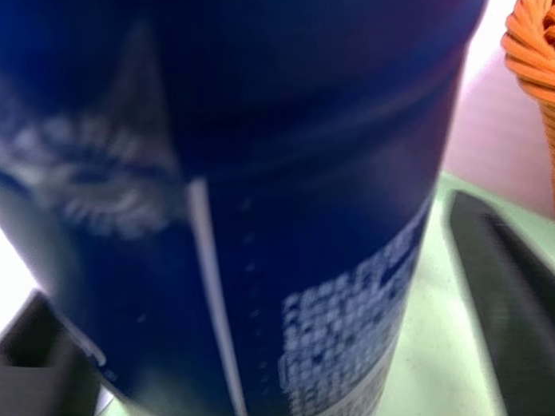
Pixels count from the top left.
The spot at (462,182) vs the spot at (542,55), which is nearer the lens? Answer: spot at (542,55)
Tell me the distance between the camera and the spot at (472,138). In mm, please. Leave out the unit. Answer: 245
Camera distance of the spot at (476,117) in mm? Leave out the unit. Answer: 254
